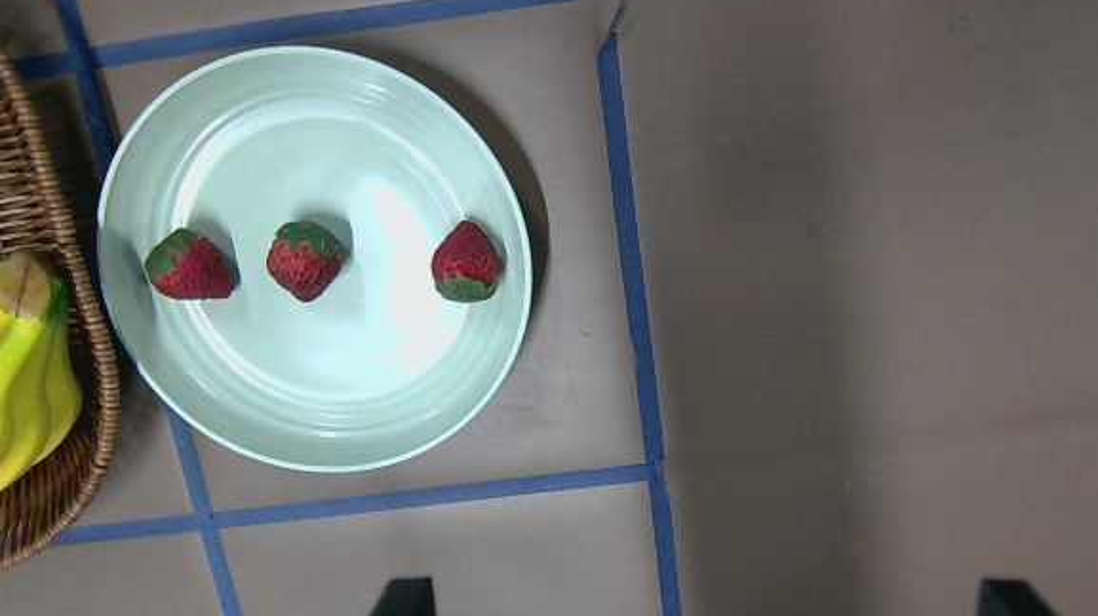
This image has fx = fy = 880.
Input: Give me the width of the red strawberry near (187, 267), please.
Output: The red strawberry near (187, 267) has a width of 3.1 cm.
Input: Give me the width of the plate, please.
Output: The plate has a width of 19.6 cm.
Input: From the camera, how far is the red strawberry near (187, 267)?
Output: The photo places the red strawberry near (187, 267) at a depth of 39.1 cm.
